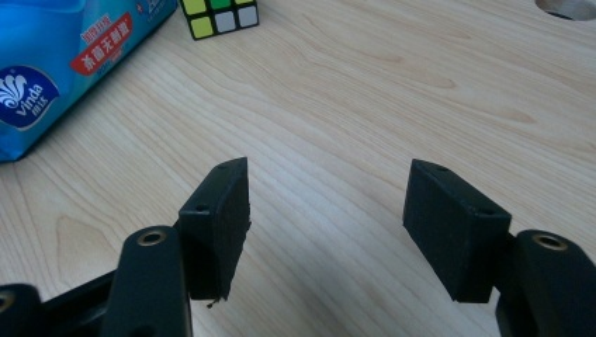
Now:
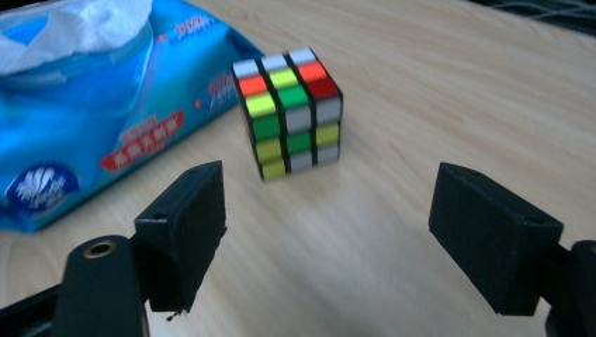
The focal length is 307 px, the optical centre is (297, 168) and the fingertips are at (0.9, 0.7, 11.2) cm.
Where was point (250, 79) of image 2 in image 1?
out of view
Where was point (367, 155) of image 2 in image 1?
[282, 21]
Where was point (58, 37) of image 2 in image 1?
out of view
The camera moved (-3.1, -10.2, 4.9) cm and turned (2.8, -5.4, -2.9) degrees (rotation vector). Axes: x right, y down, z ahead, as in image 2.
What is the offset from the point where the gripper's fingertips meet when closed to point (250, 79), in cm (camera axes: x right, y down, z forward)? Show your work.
In image 1: out of view, so can't triangulate
Estimated depth ≈ 18.3 cm
Right of the camera = (x − centre x) × depth ÷ focal length = (250 − 297) × 18.3 ÷ 307 = -2.8 cm
Down from the camera = (y − centre y) × depth ÷ focal length = (79 − 168) × 18.3 ÷ 307 = -5.3 cm
From the fingertips = (right, down, depth) − fingertips = (-2.8, -5.3, 18.3) − (0.9, 0.7, 11.2) = (-3.7, -6.0, 7.1) cm
Would the fingertips close on that exact spot? no
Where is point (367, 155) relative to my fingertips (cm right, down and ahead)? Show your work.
In image 1: (282, 21)
Lens distortion: small
With the camera's turn undone = (282, 21) rotated by (-2.8, 5.4, 2.9) degrees = (318, 39)
Disparity in y = 39 − 155 = -116 px
Pixels from centre = 39 − 168 = -129 px
Depth = (focal length × move down − pixels from centre × move ahead) ÷ disparity = (307 × (-10.2) − (-129) × 4.9) ÷ (-116) = (-3131.4 − (-632.1)) ÷ (-116) = -2499.3 ÷ (-116) = 21.5 cm
Right of the camera = (x − centre x) × depth ÷ focal length = (367 − 297) × 21.5 ÷ 307 = 4.9 cm
Down from the camera = (y − centre y) × depth ÷ focal length = (155 − 168) × 21.5 ÷ 307 = -0.9 cm
From the fingertips = (right, down, depth) − fingertips = (4.9, -0.9, 21.5) − (0.9, 0.7, 11.2) = (4.0, -1.6, 10.3) cm
Would the fingertips close on that exact spot? no
